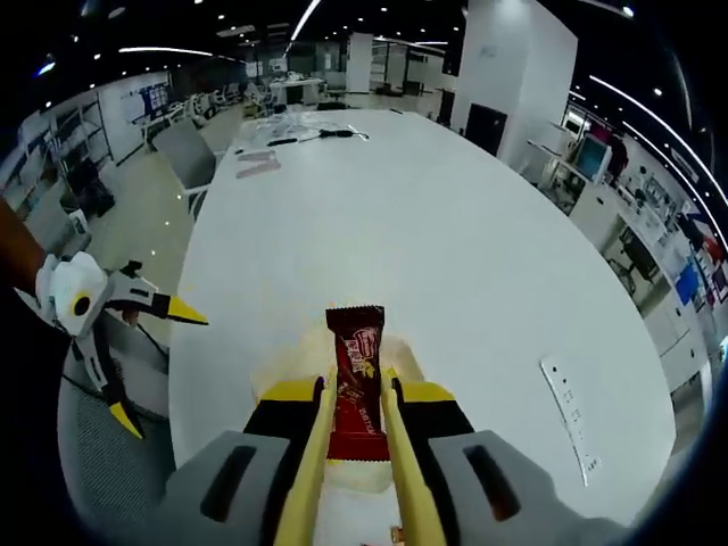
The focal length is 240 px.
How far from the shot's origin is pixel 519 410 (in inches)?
9.95

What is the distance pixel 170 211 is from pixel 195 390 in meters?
2.773

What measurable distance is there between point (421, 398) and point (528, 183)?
3.475 feet

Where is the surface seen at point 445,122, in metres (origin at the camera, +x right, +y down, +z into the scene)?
(1.181, -2.115, 2.714)

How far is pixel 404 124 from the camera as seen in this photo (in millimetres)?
1104

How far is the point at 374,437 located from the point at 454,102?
3476mm

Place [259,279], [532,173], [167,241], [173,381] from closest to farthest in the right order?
1. [173,381]
2. [259,279]
3. [167,241]
4. [532,173]

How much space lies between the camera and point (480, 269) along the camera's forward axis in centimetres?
43.0

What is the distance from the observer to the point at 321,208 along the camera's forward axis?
20.52 inches

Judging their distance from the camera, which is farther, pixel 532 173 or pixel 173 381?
pixel 532 173

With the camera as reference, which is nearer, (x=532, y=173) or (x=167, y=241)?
(x=167, y=241)

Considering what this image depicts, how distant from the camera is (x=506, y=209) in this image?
1.951ft

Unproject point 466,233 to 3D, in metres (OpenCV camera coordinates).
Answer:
(0.239, -0.090, 0.498)

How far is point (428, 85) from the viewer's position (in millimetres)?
4242

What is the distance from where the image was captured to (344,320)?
5.82 inches

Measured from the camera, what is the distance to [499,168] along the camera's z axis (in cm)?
82.6

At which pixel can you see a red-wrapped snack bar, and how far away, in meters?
[357, 371], 0.131 meters

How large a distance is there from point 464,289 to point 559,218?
0.607m
